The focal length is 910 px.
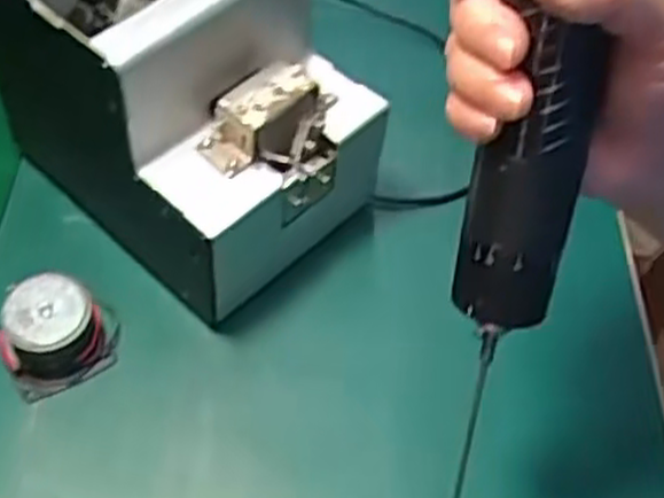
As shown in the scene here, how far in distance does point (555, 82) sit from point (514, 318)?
0.281 ft

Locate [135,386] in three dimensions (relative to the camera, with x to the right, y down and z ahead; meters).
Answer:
(-0.099, 0.069, 0.453)

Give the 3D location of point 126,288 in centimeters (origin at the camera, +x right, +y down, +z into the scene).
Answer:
(-11.3, 2.2, 49.3)

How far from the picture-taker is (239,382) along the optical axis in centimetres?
46.4

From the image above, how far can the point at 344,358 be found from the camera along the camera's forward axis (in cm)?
49.2

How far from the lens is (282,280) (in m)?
0.493

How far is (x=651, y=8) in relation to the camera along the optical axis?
0.278m

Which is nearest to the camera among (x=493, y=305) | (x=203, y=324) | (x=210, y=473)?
(x=493, y=305)

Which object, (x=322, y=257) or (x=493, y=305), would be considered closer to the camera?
(x=493, y=305)

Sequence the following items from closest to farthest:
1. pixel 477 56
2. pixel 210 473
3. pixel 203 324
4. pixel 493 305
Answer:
pixel 477 56 → pixel 493 305 → pixel 210 473 → pixel 203 324

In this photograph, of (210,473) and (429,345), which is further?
(429,345)

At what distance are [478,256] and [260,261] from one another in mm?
160

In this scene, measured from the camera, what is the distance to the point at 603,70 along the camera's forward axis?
0.293 m

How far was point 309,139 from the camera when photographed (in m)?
0.449

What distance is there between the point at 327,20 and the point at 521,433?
1.051 ft

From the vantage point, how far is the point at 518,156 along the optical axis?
31.1 centimetres

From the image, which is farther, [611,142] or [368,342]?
[368,342]

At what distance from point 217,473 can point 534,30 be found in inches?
9.90

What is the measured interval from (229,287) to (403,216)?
0.123 m

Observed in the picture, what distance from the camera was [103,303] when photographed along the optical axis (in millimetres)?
489

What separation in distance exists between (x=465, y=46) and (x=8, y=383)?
0.284 m

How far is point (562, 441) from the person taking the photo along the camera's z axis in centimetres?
44.5

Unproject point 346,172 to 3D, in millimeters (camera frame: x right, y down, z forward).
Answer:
(7, -41, 487)
